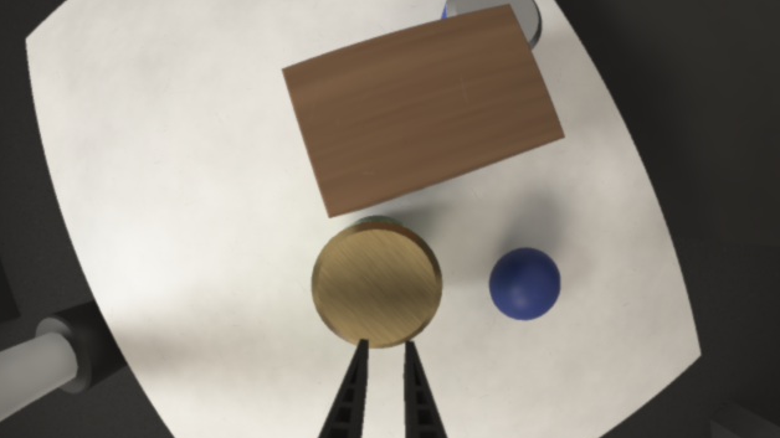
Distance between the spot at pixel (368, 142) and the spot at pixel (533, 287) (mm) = 190
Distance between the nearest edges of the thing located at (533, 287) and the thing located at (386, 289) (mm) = 54
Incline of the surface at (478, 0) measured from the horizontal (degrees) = 0
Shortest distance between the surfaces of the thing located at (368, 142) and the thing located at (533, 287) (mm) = 69
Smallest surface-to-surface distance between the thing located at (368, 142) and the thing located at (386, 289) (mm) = 6
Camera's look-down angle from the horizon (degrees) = 87
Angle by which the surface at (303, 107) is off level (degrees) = 0
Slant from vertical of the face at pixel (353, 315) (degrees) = 90
